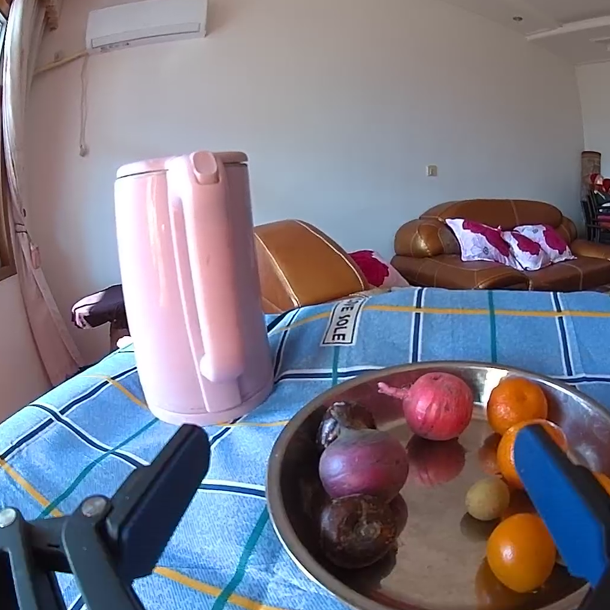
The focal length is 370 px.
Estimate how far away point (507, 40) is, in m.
2.726
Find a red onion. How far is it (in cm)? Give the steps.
Location: (438, 401)
Opposite edges: (422, 375), (434, 440)
Apparent size = √((434 − 422)² + (440 − 375)²) = 66 px
Real size ≈ 4.8 cm
Distance from the camera = focal length × real size / apparent size = 370 × 4.8 / 66 = 26.9 cm
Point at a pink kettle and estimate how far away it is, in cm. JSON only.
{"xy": [226, 371], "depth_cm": 23.8}
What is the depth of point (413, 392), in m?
0.261
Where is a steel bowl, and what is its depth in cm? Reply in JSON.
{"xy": [435, 585], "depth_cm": 14.9}
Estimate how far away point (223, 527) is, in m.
0.185
